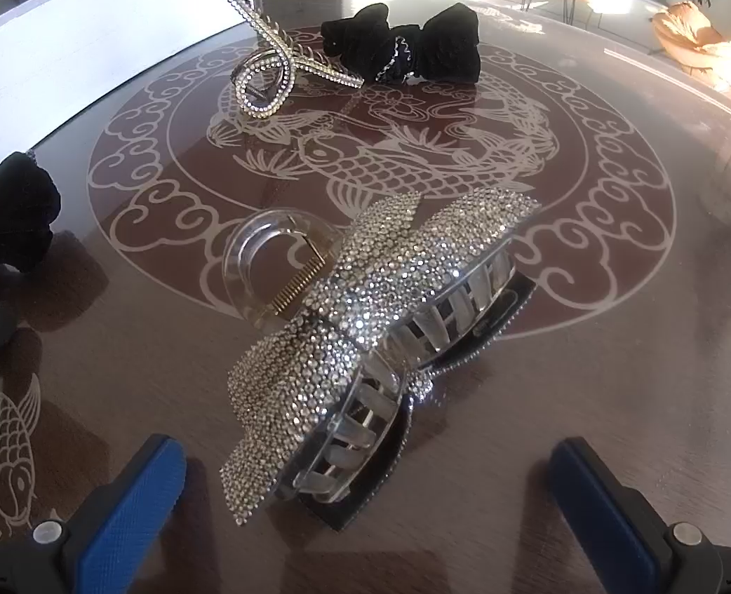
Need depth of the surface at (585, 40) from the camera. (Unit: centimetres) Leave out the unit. 37.5
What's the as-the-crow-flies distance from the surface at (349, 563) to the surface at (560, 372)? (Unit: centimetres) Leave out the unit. 8.7
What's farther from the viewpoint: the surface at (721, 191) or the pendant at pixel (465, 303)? Can't see any pendant.
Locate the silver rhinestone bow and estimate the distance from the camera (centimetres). (356, 339), 8.4 cm
